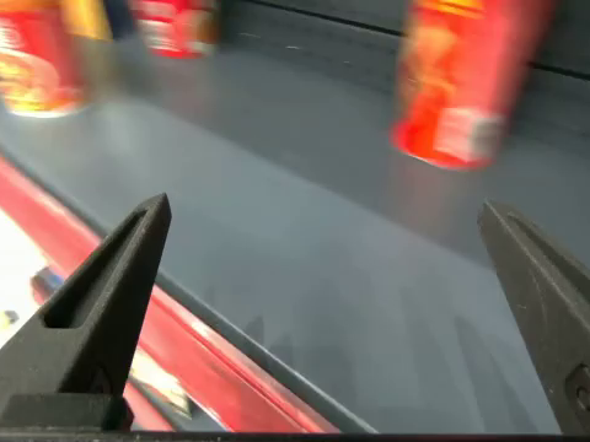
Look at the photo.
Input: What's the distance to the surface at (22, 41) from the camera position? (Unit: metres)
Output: 0.294
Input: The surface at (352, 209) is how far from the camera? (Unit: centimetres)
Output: 24.9
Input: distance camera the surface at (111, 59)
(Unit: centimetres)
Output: 41.6
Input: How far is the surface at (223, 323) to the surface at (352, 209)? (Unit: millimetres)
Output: 105
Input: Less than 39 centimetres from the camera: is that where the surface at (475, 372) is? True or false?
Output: true
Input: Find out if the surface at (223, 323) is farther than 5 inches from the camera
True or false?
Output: true
